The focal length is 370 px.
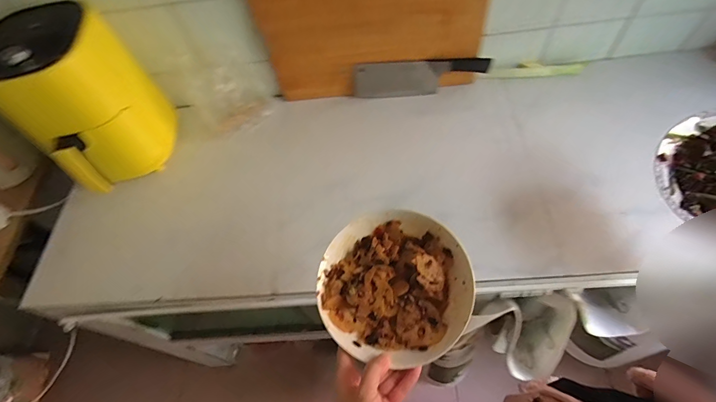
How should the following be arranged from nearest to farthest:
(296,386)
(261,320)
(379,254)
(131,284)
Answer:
(379,254), (131,284), (261,320), (296,386)

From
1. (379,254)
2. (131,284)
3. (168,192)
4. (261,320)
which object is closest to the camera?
(379,254)

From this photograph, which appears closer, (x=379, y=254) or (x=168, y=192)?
(x=379, y=254)

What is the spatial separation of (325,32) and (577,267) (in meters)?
0.64

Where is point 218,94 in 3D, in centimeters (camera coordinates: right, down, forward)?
(-29.4, -22.3, 77.0)

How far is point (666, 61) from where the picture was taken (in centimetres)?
80.5

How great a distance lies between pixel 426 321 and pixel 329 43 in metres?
0.60

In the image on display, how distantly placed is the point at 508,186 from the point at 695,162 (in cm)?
26.8

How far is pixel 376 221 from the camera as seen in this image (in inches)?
18.72

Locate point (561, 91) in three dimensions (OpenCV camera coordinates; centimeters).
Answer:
(44.3, -23.9, 80.9)

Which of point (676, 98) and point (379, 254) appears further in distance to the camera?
point (676, 98)

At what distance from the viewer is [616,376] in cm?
111.8

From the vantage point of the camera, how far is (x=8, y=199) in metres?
0.92

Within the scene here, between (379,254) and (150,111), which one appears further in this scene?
(150,111)

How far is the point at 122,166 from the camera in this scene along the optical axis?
29.09 inches

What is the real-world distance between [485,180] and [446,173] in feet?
0.25

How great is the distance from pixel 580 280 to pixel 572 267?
31 mm

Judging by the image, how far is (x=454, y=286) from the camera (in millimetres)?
438

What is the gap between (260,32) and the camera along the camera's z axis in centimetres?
73.7

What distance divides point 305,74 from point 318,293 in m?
0.56

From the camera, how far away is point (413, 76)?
0.82m

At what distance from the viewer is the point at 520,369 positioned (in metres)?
0.78

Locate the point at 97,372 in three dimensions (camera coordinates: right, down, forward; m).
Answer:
(-0.937, 0.618, 1.302)
